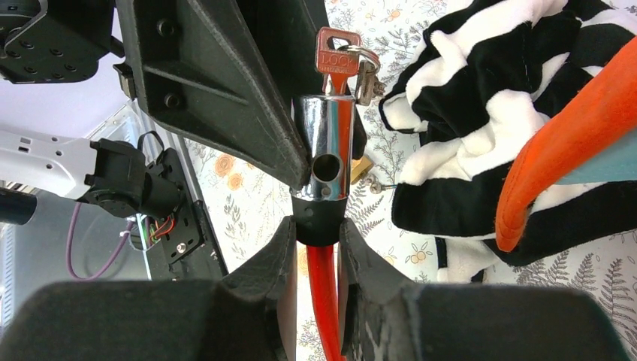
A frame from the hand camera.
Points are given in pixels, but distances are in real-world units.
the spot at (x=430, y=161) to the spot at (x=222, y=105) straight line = 0.236 m
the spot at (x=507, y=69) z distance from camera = 0.272 m
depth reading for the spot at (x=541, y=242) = 0.243 m
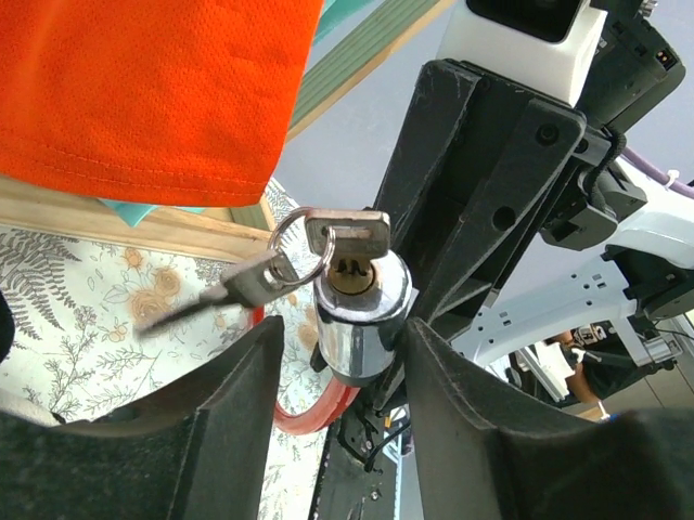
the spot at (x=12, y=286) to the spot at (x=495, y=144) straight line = 0.340 m
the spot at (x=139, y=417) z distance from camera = 0.070 m
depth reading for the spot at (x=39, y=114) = 0.149 m
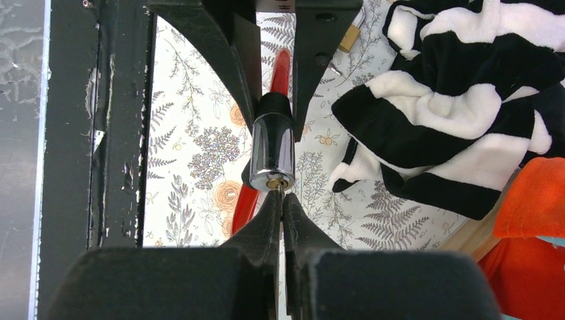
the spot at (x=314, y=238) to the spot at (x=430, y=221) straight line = 0.353 m
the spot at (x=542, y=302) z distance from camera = 0.288 m
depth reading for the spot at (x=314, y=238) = 0.087 m
